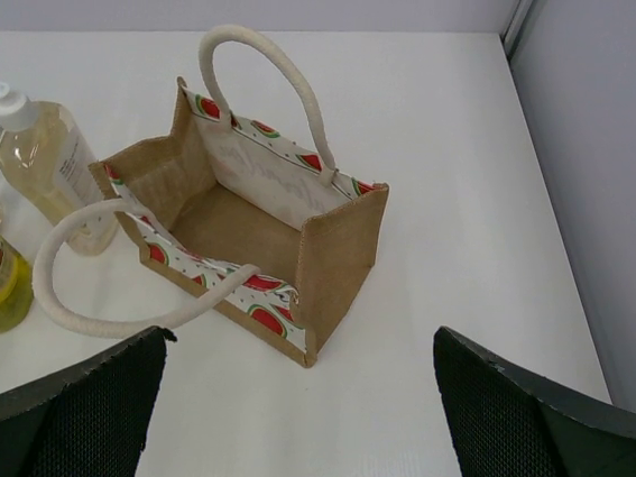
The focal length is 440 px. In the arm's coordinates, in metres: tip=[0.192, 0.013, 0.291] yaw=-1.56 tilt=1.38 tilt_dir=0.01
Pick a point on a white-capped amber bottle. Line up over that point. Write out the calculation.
White-capped amber bottle: at (44, 156)
Where the gripper would land: (301, 448)
Offset right in the image ≈ -0.222 m
Offset up in the image ≈ 0.216 m
Image right, in the arm's axes = (cos(yaw), sin(yaw)) = (cos(-1.56), sin(-1.56)) = (0.011, -1.000)
Image up, in the arm's axes = (-sin(yaw), cos(yaw)) = (1.000, 0.011)
Move = offset right × image right + offset up × image up = -0.222 × (0.011, -1.000) + 0.216 × (1.000, 0.011) = (0.214, 0.224) m
New position = tip + move = (0.192, 0.013) + (0.214, 0.224) = (0.406, 0.237) m
Length of the move = √(0.214² + 0.224²) = 0.310 m
Lined up to begin with (within 0.02 m)? 0.310 ≥ 0.02, so no
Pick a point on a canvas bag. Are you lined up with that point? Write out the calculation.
Canvas bag: at (221, 199)
Where the gripper would land: (301, 448)
Offset right in the image ≈ -0.094 m
Offset up in the image ≈ 0.272 m
Image right, in the arm's axes = (cos(yaw), sin(yaw)) = (cos(-1.56), sin(-1.56)) = (0.011, -1.000)
Image up, in the arm's axes = (-sin(yaw), cos(yaw)) = (1.000, 0.011)
Move = offset right × image right + offset up × image up = -0.094 × (0.011, -1.000) + 0.272 × (1.000, 0.011) = (0.271, 0.097) m
New position = tip + move = (0.192, 0.013) + (0.271, 0.097) = (0.463, 0.110) m
Length of the move = √(0.271² + 0.097²) = 0.288 m
Lined up (within 0.02 m)? 0.288 ≥ 0.02, so no
